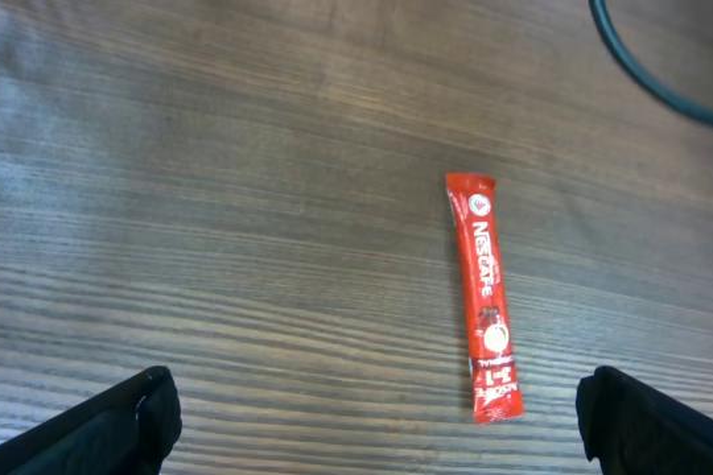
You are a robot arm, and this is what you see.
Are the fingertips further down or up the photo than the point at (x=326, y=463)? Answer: up
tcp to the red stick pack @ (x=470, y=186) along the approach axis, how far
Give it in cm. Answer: roughly 19.5 centimetres
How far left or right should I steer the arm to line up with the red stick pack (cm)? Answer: right: 5.6 centimetres
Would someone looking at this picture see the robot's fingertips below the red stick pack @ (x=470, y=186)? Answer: yes
